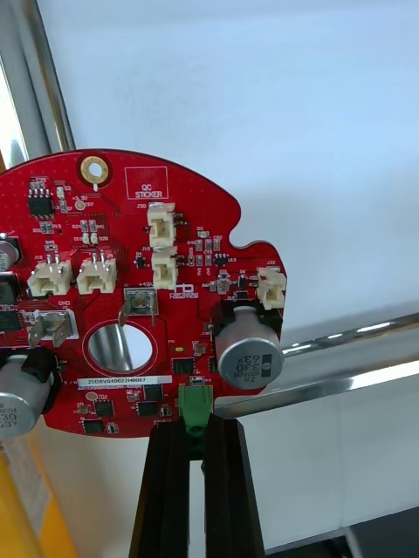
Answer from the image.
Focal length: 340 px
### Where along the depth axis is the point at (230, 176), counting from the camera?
It's 18.9 centimetres away.

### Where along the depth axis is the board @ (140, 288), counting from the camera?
It's 10.2 centimetres away.

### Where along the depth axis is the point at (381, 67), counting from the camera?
It's 18.4 centimetres away.

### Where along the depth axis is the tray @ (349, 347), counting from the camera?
It's 22.5 centimetres away.

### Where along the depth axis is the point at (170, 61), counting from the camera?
It's 16.9 centimetres away.

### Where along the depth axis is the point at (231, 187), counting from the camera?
It's 19.1 centimetres away.

